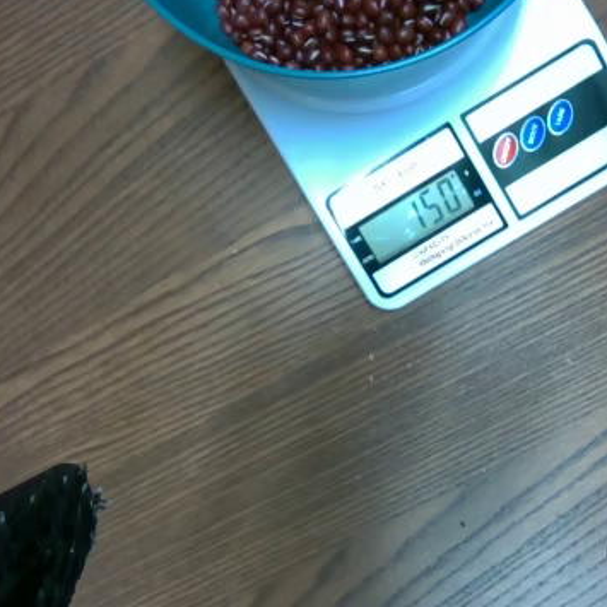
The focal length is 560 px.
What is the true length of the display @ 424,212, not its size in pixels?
close to 52 mm
